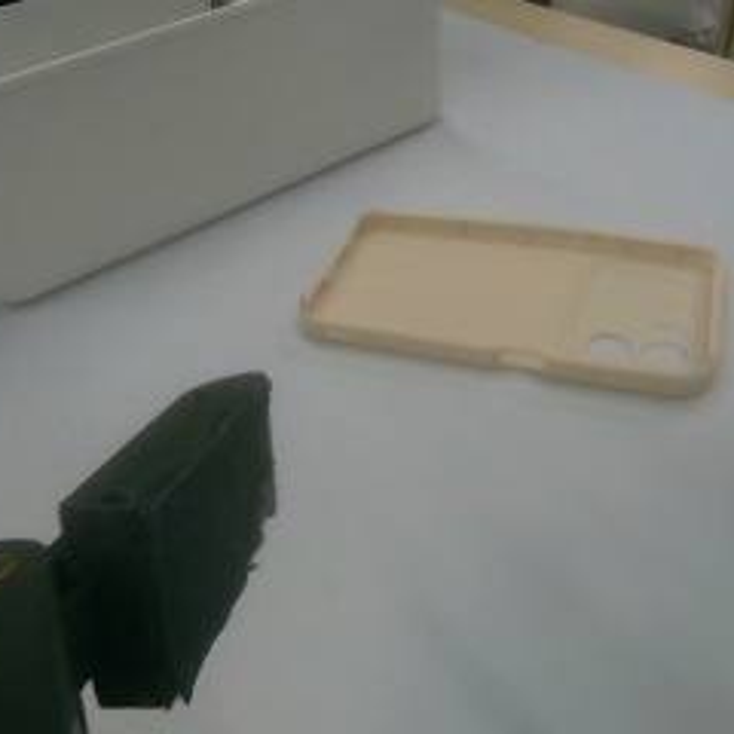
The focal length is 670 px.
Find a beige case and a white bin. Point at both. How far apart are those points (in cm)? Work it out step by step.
Beige case: at (512, 298), depth ≈ 28.4 cm
White bin: at (157, 139), depth ≈ 29.7 cm
Gap in the image plane ≈ 17.4 cm
Depth gap = 29.7 − 28.4 = 1.3 cm
Straight-line distance = √(gap in the image plane² + depth gap²) = √(17.4² + 1.3²) = 17.4 cm
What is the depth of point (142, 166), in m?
0.299
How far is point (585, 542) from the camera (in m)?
0.205
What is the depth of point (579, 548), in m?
0.203
